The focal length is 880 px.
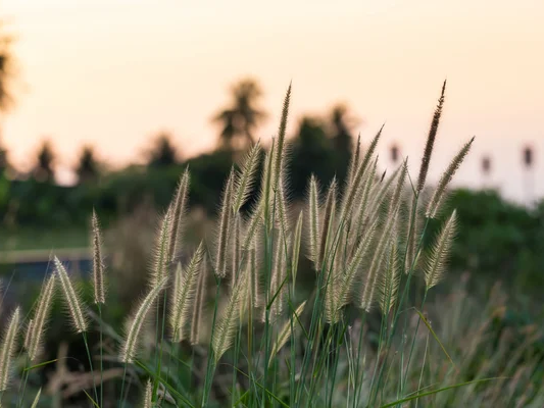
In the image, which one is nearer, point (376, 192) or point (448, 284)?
point (376, 192)

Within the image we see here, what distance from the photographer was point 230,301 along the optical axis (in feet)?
7.46

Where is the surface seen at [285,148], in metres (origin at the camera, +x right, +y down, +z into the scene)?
(0.03, -0.14, 2.28)

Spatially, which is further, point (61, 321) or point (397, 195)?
point (61, 321)

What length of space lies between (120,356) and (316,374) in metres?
0.56

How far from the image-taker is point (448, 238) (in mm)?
2390

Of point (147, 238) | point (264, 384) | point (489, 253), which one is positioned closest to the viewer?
point (264, 384)

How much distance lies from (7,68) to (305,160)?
18.4 metres

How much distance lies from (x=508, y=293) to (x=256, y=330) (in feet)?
11.9

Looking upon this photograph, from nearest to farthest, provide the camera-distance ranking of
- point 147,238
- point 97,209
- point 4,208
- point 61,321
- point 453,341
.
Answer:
point 453,341, point 61,321, point 147,238, point 4,208, point 97,209

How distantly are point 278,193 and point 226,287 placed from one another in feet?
18.2

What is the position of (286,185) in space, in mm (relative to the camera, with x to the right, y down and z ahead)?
(40, -53, 2480)

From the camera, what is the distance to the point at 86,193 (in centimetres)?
3806

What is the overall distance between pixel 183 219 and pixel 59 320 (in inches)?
224

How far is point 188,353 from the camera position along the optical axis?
6.56 m

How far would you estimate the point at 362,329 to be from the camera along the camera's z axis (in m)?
2.29

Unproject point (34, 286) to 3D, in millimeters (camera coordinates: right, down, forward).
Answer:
(-2214, 765, 8221)

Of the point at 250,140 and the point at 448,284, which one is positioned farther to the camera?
the point at 448,284

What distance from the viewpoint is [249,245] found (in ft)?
7.71

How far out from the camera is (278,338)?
253 cm

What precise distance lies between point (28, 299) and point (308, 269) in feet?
9.86

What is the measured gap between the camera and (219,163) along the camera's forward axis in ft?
137

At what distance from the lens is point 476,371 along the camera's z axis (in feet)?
18.7
